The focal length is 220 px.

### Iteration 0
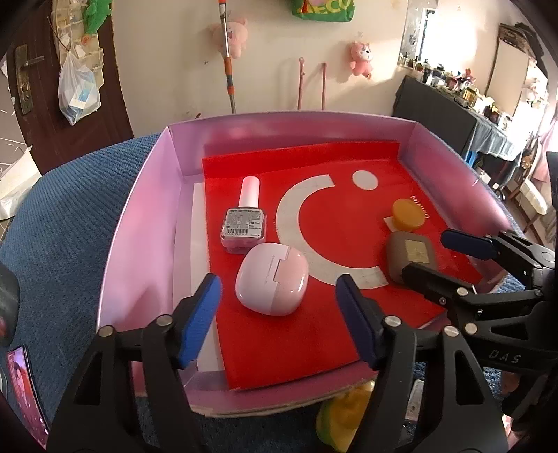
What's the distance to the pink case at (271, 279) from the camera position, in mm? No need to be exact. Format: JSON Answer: {"estimate_mm": 132}
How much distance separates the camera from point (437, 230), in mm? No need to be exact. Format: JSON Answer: {"estimate_mm": 193}

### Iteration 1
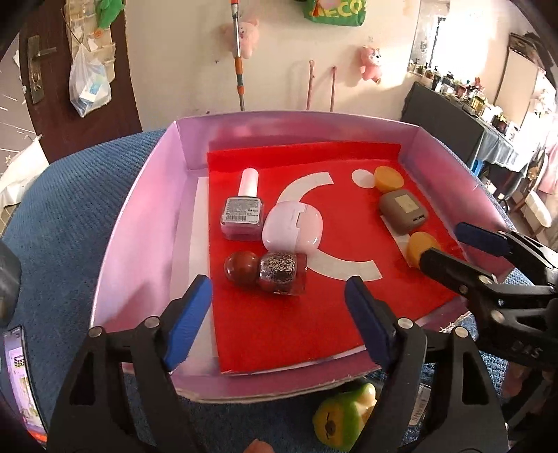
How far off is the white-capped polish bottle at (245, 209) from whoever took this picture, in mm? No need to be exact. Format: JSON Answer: {"estimate_mm": 177}
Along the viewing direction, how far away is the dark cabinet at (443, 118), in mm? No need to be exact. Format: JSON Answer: {"estimate_mm": 899}
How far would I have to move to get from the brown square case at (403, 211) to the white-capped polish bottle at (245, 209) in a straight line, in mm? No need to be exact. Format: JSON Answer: {"estimate_mm": 153}
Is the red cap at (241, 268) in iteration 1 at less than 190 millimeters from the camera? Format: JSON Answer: {"estimate": true}
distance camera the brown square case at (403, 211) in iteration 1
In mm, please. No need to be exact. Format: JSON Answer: {"estimate_mm": 189}

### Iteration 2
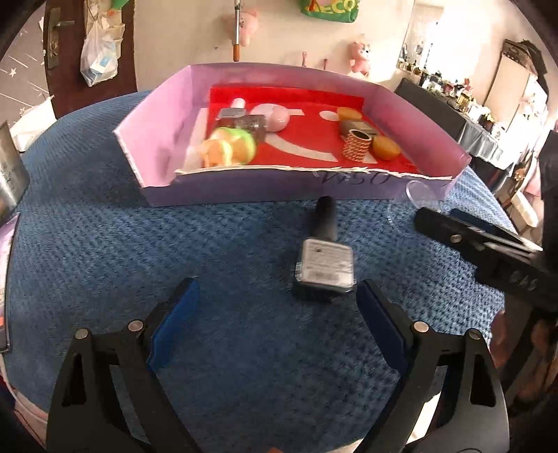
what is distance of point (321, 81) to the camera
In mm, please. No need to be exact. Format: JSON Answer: {"estimate_mm": 280}
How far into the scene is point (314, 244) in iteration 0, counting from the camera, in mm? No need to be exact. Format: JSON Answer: {"estimate_mm": 180}
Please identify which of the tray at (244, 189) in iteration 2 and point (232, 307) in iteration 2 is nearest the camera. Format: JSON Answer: {"estimate": "point (232, 307) in iteration 2"}
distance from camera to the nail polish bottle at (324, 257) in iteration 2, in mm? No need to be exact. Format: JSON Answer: {"estimate_mm": 117}
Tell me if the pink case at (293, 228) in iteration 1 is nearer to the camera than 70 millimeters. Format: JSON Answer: {"estimate": false}
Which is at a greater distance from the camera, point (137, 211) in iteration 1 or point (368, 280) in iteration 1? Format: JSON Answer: {"estimate": "point (368, 280) in iteration 1"}
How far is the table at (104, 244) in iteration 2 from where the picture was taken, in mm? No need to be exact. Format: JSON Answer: {"estimate_mm": 121}
